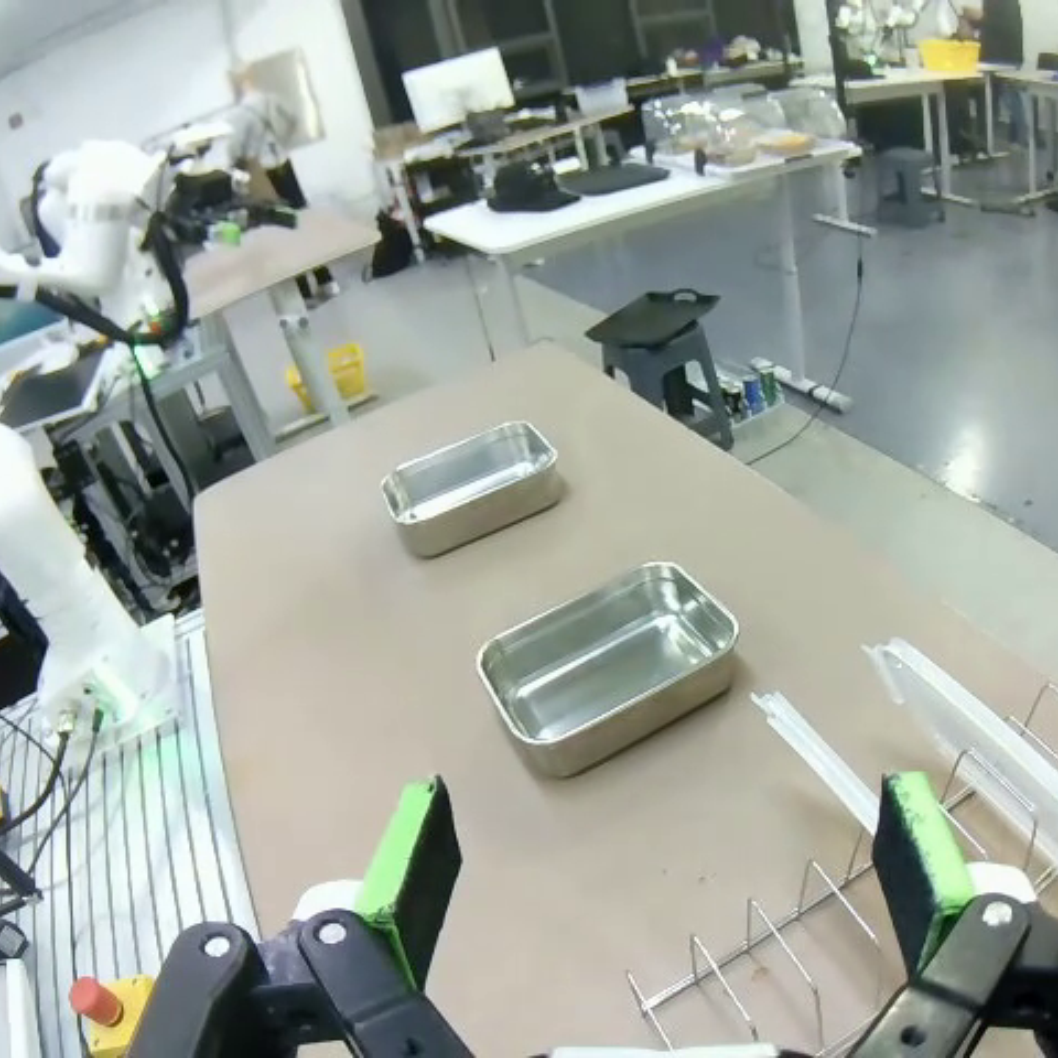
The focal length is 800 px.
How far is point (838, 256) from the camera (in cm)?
367.8
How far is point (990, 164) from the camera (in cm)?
458.0
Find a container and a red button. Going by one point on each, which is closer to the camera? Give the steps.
Container: pixel (602, 671), depth ≈ 65.3 cm
Red button: pixel (93, 1001), depth ≈ 49.4 cm
Depths: 49.4 < 65.3
Closer to the camera: red button
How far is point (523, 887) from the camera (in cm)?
50.6
